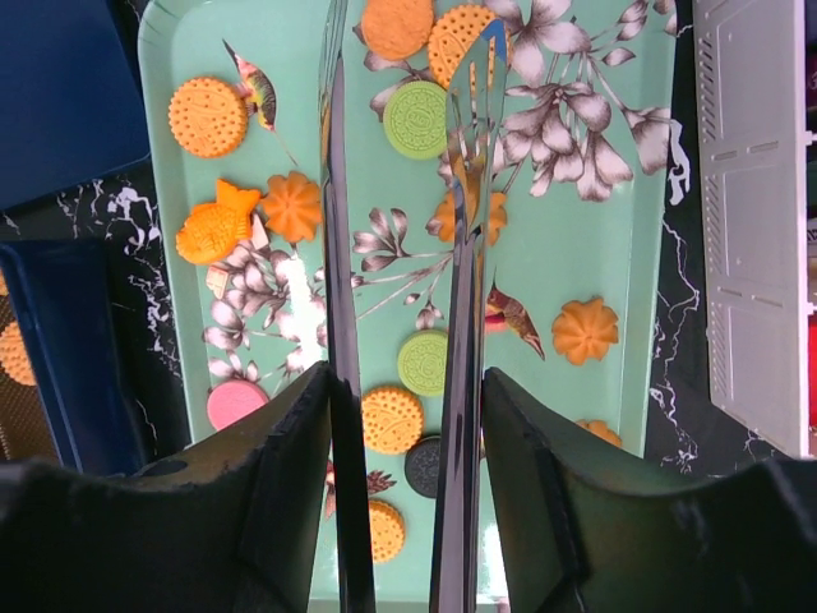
Should a centred tool travel towards or away from the left side of the frame to grab the tray at [577, 242]?
away from
After mirroring the image left-to-right, on which side of the gripper, right or left, would the orange flower-shaped cookie at [585, 328] sit?
left
If I draw an arrow from the gripper to the orange flower-shaped cookie at [585, 328], does it point left or right?
right
If the robot kept only the left half of the image, would the part of the tray at [577, 242] still be visible?
no
